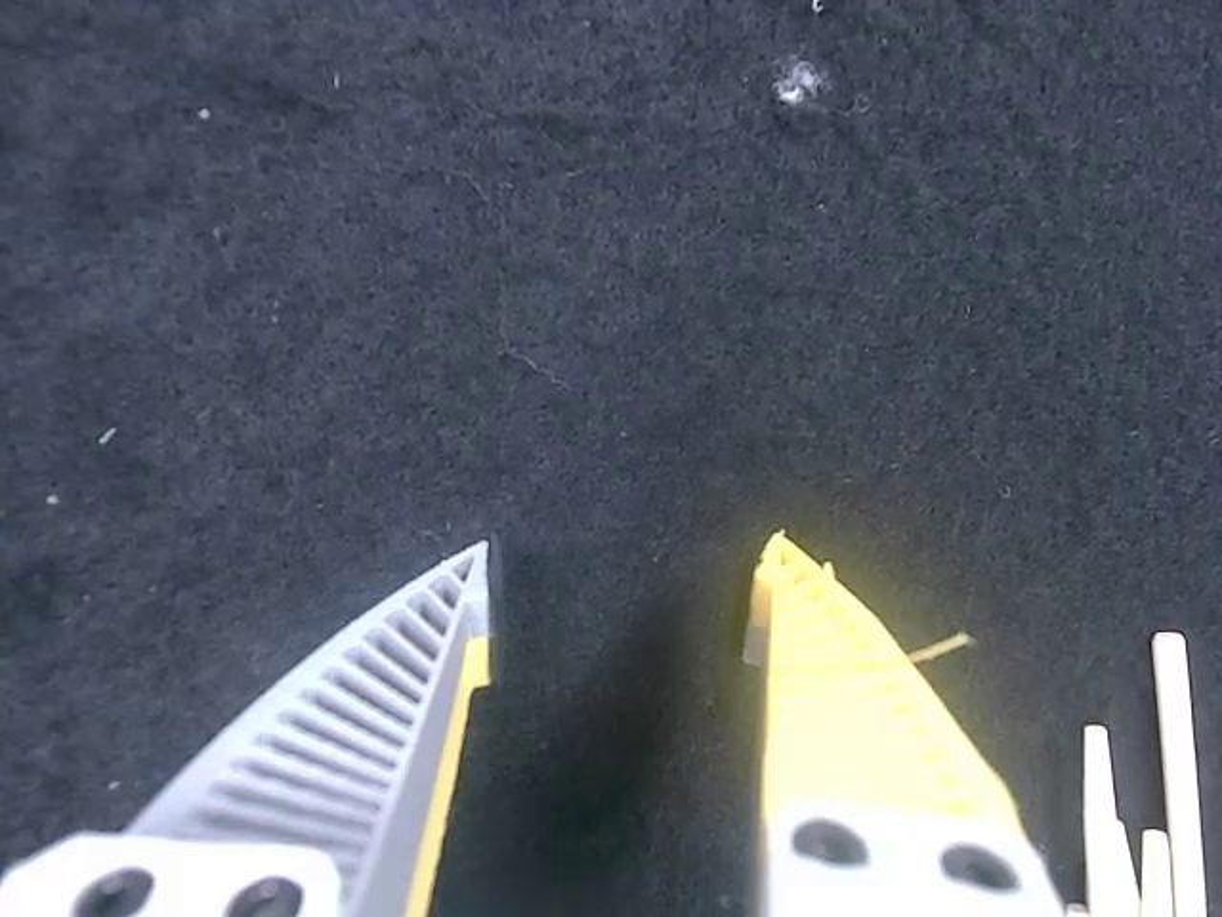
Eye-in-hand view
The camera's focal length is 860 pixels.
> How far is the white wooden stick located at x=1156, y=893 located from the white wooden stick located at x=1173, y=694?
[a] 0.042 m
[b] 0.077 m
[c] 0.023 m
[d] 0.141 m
a
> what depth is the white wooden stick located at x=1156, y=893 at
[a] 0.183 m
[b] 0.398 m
a
